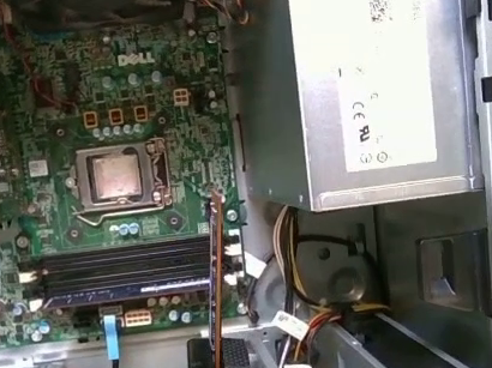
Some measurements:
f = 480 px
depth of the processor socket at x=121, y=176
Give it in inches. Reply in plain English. The camera is separated from the processor socket at x=121, y=176 by 13.7 inches.
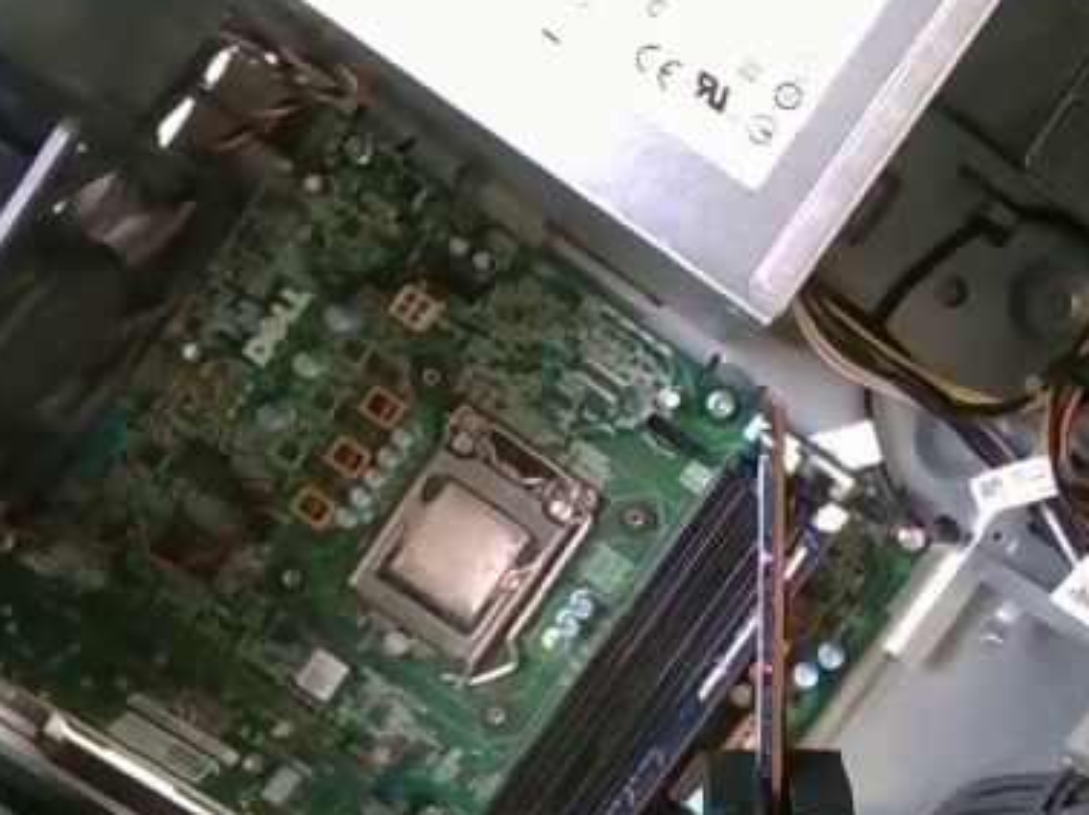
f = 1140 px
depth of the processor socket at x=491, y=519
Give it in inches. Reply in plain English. The camera is separated from the processor socket at x=491, y=519 by 13.5 inches.
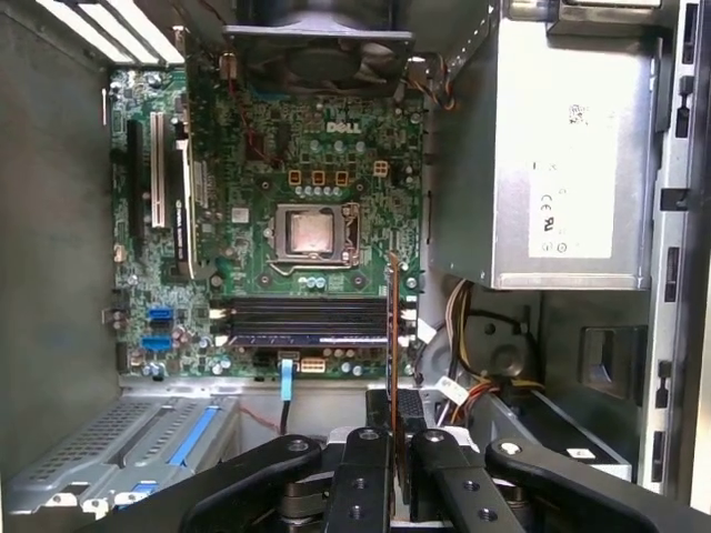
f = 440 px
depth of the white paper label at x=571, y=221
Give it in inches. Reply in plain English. The camera is separated from the white paper label at x=571, y=221 by 8.5 inches.
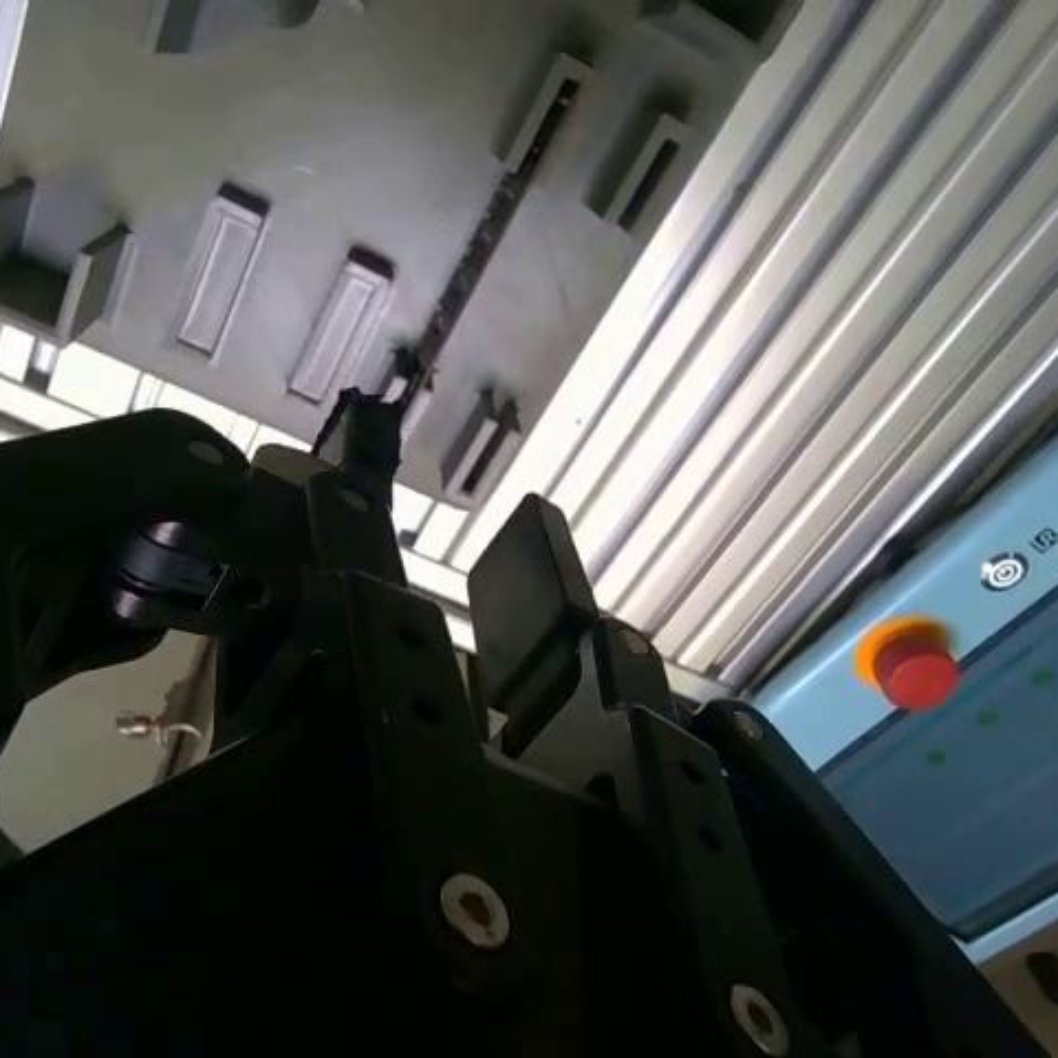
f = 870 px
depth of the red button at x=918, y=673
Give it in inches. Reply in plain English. The camera is separated from the red button at x=918, y=673 by 13.3 inches.
